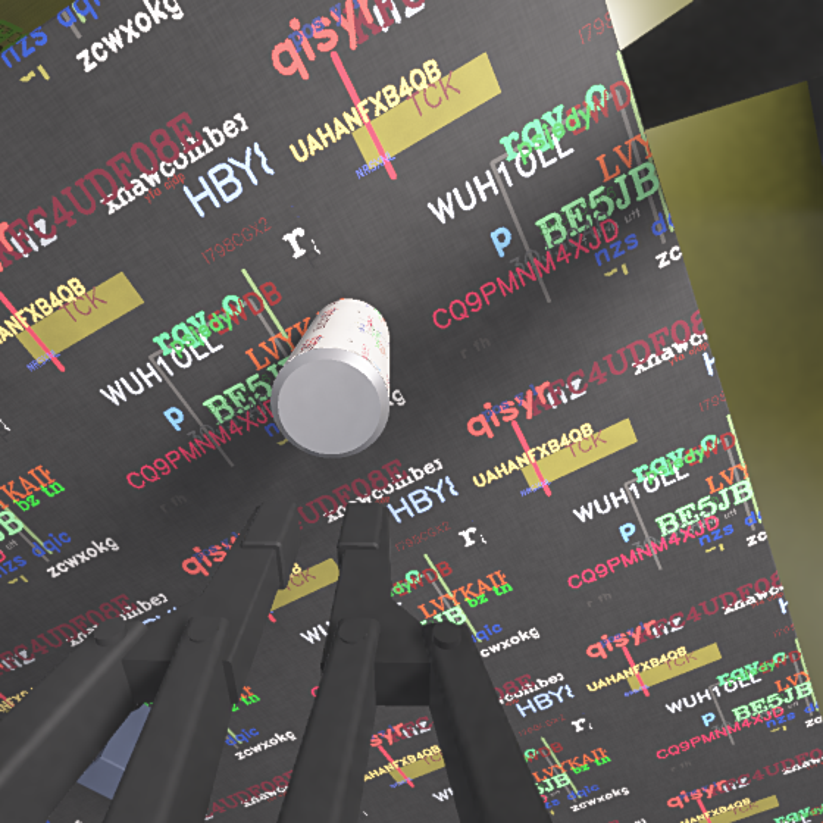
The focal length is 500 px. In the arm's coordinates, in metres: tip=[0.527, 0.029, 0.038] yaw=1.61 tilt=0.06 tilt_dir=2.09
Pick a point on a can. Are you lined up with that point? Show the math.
Can: pixel (335, 382)
Spot straight below the gripper: (352, 383)
Error right in the picture: about -0.007 m
Error up in the picture: about 0.000 m
Picture right, in the arm's axes = (cos(yaw), sin(yaw)) = (cos(1.61), sin(1.61)) = (-0.039, 0.999)
Picture up, in the arm's axes = (-sin(yaw), cos(yaw)) = (-0.999, -0.039)
Move = error right * picture right + error up * picture up = -0.007 * (-0.039, 0.999) + 0.000 * (-0.999, -0.039) = (0.000, -0.007) m
Goal = tip + move = (0.527, 0.029) + (0.000, -0.007) = (0.527, 0.022) m
Length of the move = sqrt(0.000^2 + (-0.007)^2) = 0.007 m
Lined up (within 0.02 m)? 0.007 < 0.02, so yes
